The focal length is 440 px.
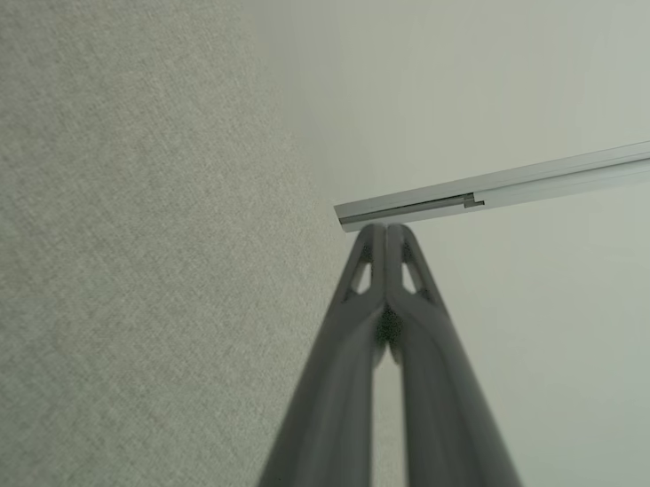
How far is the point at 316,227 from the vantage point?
387 mm

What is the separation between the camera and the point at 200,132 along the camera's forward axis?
0.264 meters

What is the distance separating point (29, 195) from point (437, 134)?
0.607 metres

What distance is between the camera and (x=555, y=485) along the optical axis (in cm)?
106.8

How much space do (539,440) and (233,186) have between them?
1.038m

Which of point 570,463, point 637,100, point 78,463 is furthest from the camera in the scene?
point 570,463

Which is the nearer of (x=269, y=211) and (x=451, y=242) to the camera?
(x=269, y=211)

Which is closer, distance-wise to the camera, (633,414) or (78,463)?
(78,463)

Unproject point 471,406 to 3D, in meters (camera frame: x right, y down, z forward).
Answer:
(0.020, 0.023, 0.061)

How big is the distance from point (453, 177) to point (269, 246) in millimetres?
494

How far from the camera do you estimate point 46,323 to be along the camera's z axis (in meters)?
0.171

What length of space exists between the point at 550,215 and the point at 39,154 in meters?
0.722

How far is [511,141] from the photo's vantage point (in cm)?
65.4

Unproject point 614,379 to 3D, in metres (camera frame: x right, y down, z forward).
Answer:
(0.604, 0.289, 0.849)

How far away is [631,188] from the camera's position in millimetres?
640

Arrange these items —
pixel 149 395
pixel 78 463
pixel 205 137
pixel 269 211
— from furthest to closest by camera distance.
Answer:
pixel 269 211
pixel 205 137
pixel 149 395
pixel 78 463

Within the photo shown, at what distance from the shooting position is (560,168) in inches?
25.78

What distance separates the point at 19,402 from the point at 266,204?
18.5 centimetres

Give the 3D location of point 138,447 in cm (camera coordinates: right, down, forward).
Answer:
(-7.4, 8.2, 19.4)

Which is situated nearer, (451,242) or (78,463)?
(78,463)

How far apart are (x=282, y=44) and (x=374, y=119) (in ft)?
0.600

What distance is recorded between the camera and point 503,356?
891 mm

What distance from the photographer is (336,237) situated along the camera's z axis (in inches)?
16.77
